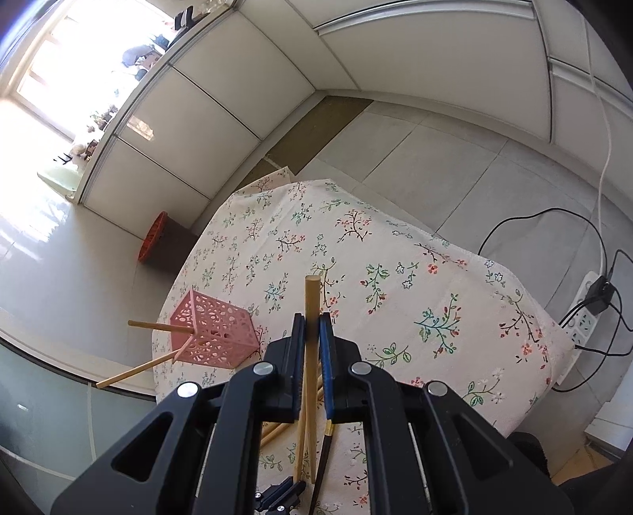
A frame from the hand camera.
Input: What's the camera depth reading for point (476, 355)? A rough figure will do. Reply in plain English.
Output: It's about 6 inches away.
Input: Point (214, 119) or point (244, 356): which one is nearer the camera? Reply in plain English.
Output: Point (244, 356) is nearer the lens.
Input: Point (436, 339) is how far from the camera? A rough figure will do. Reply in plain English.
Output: Maybe 7 inches.
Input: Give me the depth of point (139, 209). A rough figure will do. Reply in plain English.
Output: Somewhere near 39 inches.
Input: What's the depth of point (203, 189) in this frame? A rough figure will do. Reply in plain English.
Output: Close to 44 inches.
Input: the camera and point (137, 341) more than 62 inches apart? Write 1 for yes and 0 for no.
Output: 0
